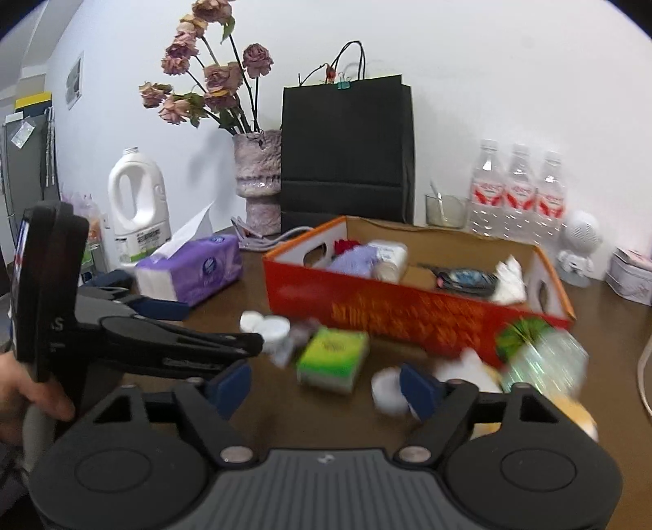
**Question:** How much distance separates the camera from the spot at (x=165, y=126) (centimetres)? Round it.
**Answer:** 83cm

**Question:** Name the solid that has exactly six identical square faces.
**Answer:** A cube

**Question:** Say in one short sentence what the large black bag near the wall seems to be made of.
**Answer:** The black bag seems to be made of stiff paper.

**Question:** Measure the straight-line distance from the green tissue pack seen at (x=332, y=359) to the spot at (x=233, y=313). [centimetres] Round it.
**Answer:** 17cm

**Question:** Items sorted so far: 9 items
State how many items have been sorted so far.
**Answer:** 9 items

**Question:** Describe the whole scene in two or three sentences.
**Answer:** A cluttered brown tabletop stands against a white wall, with a red box of small items in the middle. Behind and around it are a vase of flowers, a black bag, a white jug, a purple tissue pack and some water bottles. Dark gripper parts fill the foreground, and a hand is partly visible at the left edge.

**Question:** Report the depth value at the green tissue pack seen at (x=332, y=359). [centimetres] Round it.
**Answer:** 26cm

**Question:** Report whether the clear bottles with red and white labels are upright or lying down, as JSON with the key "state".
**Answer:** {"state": "upright"}

